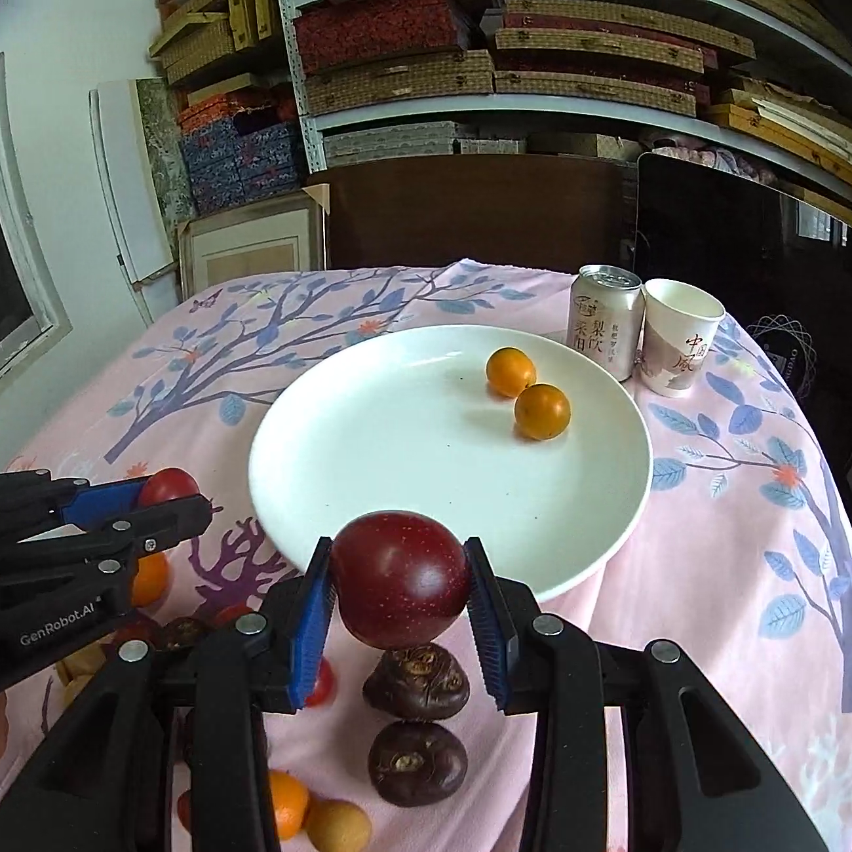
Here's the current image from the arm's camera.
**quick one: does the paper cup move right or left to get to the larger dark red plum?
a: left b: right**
a: left

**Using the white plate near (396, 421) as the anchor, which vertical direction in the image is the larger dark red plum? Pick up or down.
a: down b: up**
a: down

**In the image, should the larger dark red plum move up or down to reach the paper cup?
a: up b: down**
a: up

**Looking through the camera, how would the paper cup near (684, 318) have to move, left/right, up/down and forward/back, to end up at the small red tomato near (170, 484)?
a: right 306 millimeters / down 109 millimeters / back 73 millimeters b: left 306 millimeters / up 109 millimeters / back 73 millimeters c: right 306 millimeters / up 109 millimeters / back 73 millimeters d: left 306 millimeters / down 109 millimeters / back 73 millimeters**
d: left 306 millimeters / down 109 millimeters / back 73 millimeters

